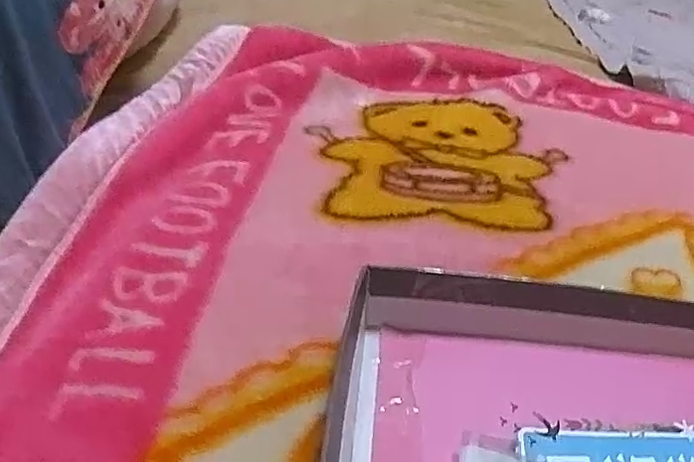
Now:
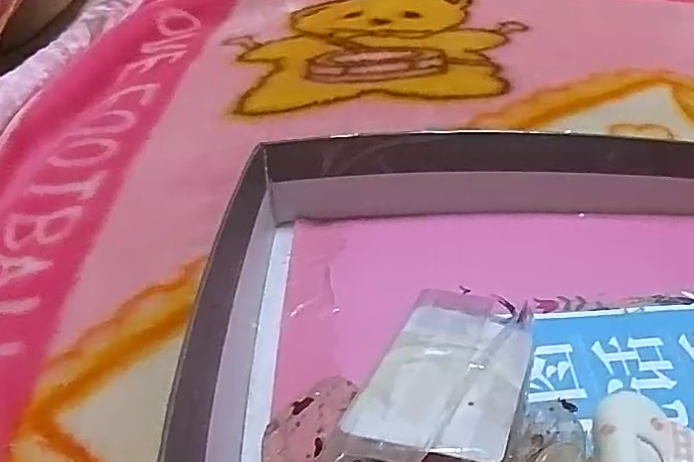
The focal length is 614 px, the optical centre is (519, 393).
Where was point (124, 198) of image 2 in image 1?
[226, 274]
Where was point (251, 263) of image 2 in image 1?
[355, 368]
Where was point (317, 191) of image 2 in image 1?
[405, 308]
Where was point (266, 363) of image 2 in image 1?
[364, 446]
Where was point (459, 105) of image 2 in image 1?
[512, 237]
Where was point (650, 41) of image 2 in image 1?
[671, 181]
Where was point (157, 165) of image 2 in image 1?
[256, 249]
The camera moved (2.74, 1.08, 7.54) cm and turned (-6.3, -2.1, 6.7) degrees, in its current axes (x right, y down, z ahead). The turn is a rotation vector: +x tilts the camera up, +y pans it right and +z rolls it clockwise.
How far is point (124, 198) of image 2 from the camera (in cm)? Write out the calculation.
In image 1: (226, 274)
Lens distortion: too large to triangulate
Depth by eye ~ 24.0 cm
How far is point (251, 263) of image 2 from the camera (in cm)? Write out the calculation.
In image 1: (355, 368)
Lens distortion: too large to triangulate
Depth by eye ~ 19.9 cm
